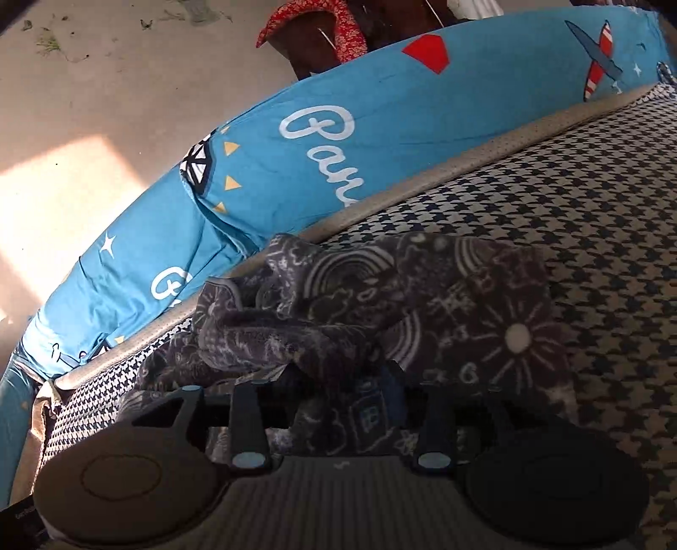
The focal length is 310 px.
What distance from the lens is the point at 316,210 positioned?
371 mm

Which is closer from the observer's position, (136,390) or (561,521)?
(561,521)

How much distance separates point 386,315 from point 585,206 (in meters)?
0.21

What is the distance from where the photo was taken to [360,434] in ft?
0.58

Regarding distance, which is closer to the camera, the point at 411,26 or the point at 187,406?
the point at 187,406

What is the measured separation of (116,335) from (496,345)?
1.750 ft

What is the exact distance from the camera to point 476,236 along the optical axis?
0.814 ft

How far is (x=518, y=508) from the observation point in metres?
0.04

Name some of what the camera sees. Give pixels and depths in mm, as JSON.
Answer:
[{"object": "garment", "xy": [465, 313], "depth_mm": 187}, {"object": "red floral cloth", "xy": [338, 25], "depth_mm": 795}]

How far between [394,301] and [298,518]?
0.647 feet

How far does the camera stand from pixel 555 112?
0.30 m

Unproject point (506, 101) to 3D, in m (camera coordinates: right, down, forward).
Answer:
(0.209, -0.243, 0.304)

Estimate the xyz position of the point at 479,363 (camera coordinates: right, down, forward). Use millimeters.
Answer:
(79, 40, 164)

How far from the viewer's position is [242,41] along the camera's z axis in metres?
1.03

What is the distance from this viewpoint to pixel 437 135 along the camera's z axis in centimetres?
32.8

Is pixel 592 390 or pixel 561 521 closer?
pixel 561 521

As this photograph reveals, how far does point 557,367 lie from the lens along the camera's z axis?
13.4cm

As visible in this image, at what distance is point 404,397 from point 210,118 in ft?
4.15
